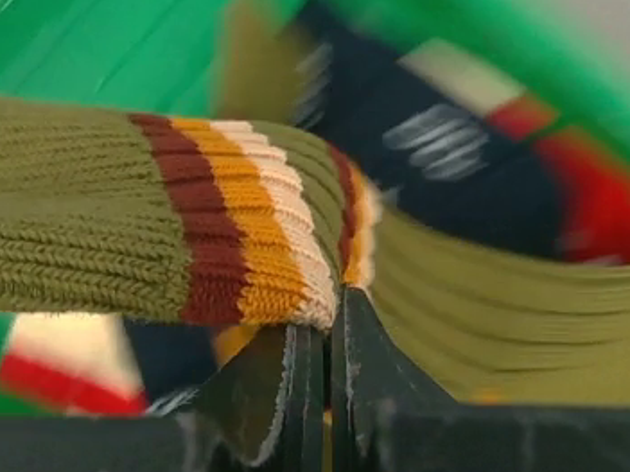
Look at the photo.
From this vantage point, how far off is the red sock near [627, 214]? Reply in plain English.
Somewhere near 24.3 centimetres.
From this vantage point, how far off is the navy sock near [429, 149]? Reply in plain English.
Somewhere near 26.1 centimetres.
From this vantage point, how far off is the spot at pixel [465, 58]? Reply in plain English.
Somewhere near 26.8 centimetres.
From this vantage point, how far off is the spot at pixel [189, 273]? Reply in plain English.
Somewhere near 11.1 centimetres.
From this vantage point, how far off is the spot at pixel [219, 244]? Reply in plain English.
Somewhere near 11.7 centimetres.
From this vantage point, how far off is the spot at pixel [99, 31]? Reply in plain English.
Somewhere near 29.7 centimetres.
